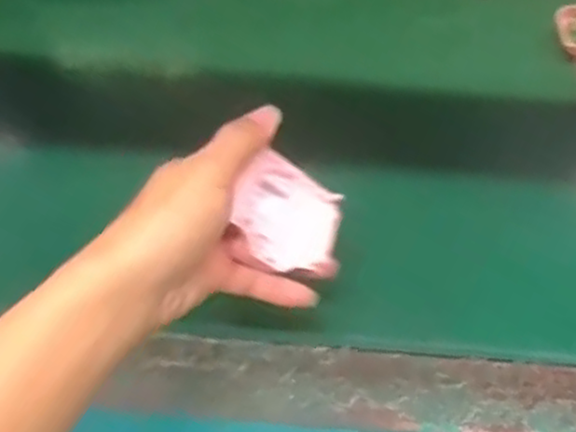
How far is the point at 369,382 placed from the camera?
16.37 inches

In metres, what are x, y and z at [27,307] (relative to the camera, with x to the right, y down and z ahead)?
(-0.104, 0.038, 0.321)

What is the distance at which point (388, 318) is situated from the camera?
524mm

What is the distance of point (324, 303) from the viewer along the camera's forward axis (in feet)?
1.693

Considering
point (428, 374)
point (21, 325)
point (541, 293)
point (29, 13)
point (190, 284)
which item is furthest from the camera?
point (29, 13)

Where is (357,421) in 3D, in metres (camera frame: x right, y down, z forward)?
(0.040, 0.116, 0.402)

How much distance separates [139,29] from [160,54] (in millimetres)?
31

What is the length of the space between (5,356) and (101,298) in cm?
4.1

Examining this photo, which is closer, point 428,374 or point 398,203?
point 428,374

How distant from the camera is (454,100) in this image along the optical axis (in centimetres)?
56.5

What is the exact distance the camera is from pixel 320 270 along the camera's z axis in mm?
420

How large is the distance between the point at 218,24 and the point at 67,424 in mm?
501

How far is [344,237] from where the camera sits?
524 mm

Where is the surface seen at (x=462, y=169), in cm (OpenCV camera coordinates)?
(13.4, -3.6, 53.8)

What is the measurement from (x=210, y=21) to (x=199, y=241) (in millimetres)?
442

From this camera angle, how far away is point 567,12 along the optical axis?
585 mm

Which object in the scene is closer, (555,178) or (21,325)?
(21,325)

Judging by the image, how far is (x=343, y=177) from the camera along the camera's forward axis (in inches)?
20.96

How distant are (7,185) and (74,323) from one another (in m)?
0.402

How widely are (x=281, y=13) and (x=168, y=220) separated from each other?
42.0cm

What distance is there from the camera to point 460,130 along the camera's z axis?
551 mm

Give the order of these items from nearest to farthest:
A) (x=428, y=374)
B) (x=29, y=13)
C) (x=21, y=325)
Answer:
(x=21, y=325) → (x=428, y=374) → (x=29, y=13)

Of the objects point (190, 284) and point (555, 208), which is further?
point (555, 208)
